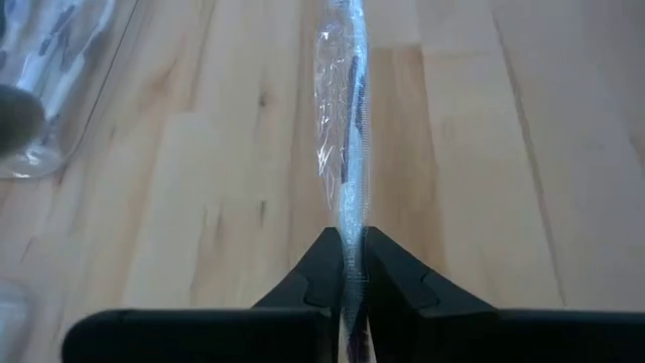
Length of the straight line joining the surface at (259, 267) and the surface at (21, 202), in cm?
approx. 20.0 cm

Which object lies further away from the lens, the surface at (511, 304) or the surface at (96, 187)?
the surface at (96, 187)

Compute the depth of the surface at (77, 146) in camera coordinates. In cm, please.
approx. 24.3 cm

